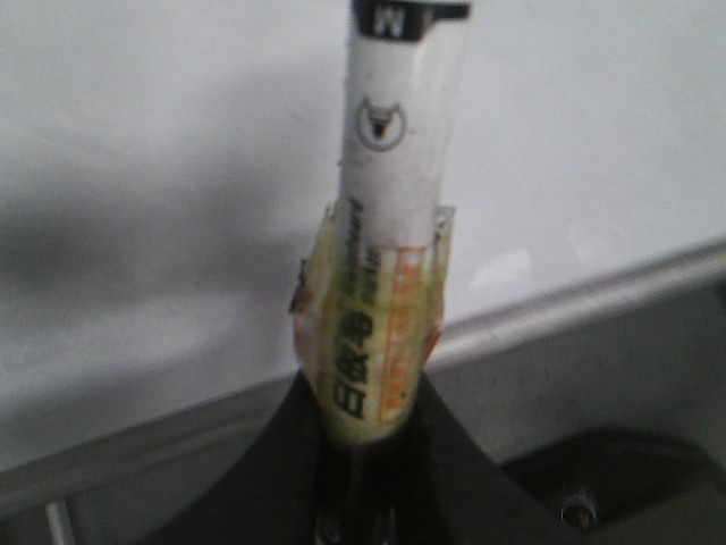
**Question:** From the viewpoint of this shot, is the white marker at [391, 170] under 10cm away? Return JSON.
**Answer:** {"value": true}

